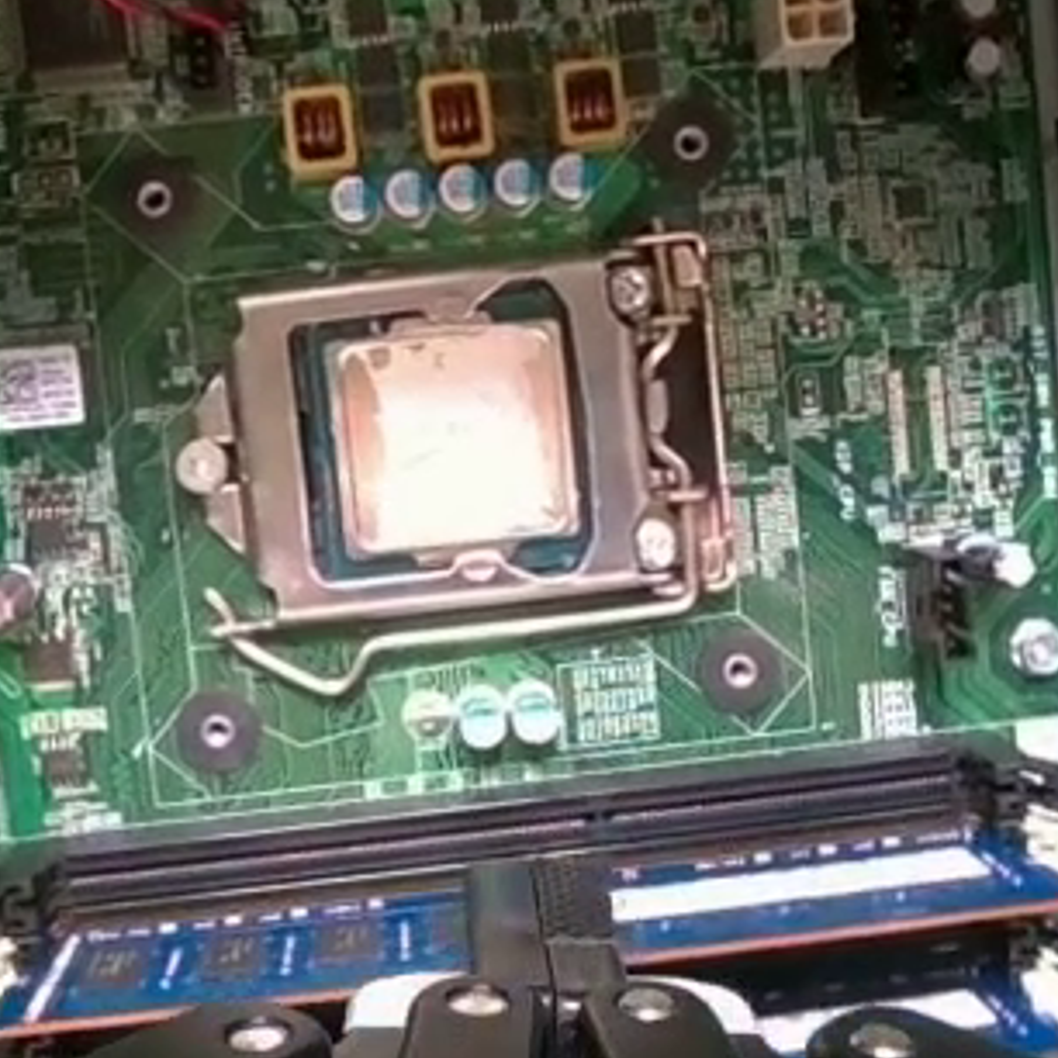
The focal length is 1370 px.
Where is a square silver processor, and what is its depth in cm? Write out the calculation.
Position in the image: (454, 416)
Opposite edges: (338, 450), (572, 429)
Apparent size = sqrt((572 - 338)^2 + (450 - 429)^2) = 235 px
Physical size: about 3.2 cm
Depth = focal length * physical size / apparent size = 1370 * 3.2 / 235 = 18.7 cm
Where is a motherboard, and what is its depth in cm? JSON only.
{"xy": [330, 243], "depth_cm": 19.0}
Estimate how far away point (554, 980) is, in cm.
13.8
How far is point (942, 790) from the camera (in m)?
0.192
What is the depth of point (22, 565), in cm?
19.3
